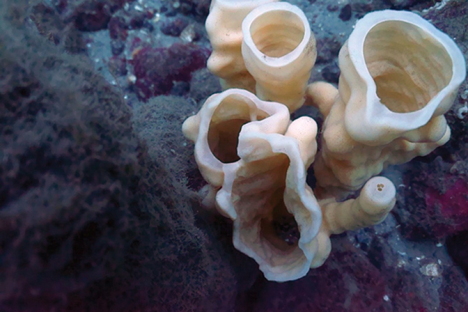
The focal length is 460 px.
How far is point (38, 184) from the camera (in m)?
0.409
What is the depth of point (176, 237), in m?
0.518
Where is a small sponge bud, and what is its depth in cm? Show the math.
Location: (304, 137)
Opposite edges: (300, 117), (309, 165)
Apparent size = √((309 − 300)² + (165 − 117)²) = 49 px
Real size ≈ 5.3 cm
Distance from the camera = focal length × real size / apparent size = 460 × 5.3 / 49 = 49.8 cm
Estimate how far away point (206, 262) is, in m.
0.566
